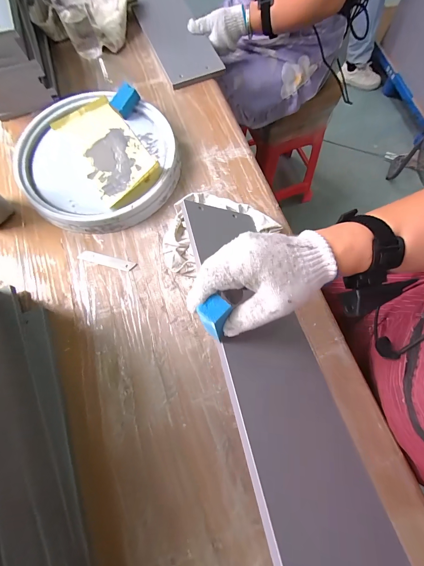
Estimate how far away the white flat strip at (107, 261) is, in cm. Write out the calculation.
Edge pixels: (79, 254), (134, 268)
Physical size ≈ 10.0 cm
Apparent size = √((134 - 79)² + (268 - 254)²) = 57 px
Focal length ≈ 260 px
Depth = focal length × physical size / apparent size = 260 × 10.0 / 57 = 45.6 cm
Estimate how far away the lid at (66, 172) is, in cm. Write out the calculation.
Edge pixels: (12, 162), (180, 162)
Physical size ≈ 32.2 cm
Apparent size = 180 - 12 = 168 px
Depth = focal length × physical size / apparent size = 260 × 32.2 / 168 = 49.8 cm
